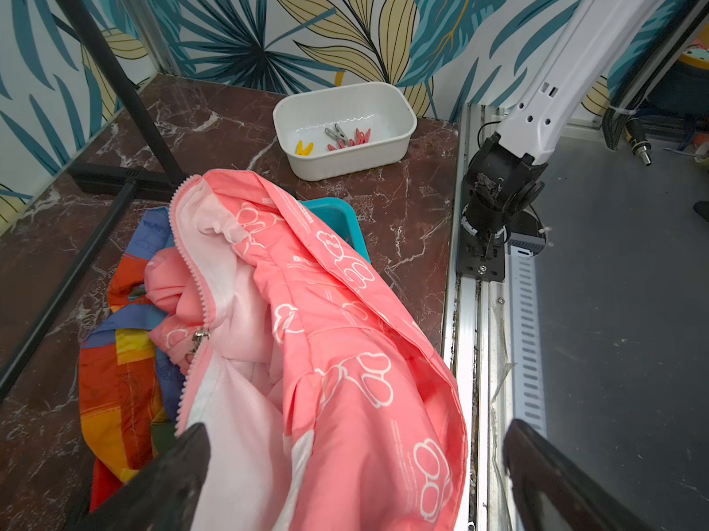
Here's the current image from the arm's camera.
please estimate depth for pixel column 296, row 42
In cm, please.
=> 64.0 centimetres
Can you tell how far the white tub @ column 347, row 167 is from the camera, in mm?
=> 533 millimetres
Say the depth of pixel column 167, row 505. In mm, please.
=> 76 millimetres
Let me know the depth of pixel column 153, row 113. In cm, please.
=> 63.4 centimetres
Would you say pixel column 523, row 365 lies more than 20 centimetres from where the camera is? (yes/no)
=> Yes
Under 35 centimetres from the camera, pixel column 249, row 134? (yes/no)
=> No
